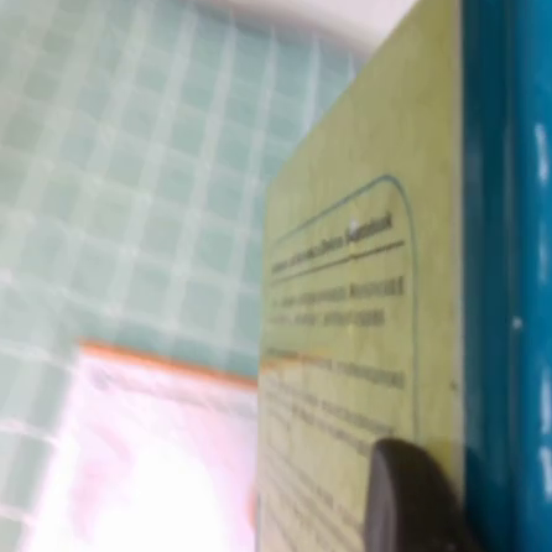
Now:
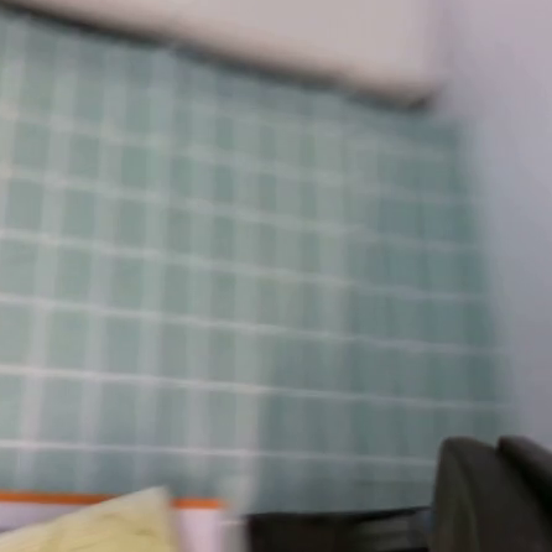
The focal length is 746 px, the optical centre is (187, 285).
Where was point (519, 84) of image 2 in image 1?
out of view
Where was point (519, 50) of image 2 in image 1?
out of view
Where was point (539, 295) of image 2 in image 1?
out of view
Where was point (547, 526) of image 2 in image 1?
on the gripper
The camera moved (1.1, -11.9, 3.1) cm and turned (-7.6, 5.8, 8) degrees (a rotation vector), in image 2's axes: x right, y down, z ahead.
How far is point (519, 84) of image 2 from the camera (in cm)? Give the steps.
In image 1: out of view, so can't triangulate
Estimated depth: about 68.3 cm
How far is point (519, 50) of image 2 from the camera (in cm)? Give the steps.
In image 1: out of view, so can't triangulate
Estimated depth: about 68.9 cm
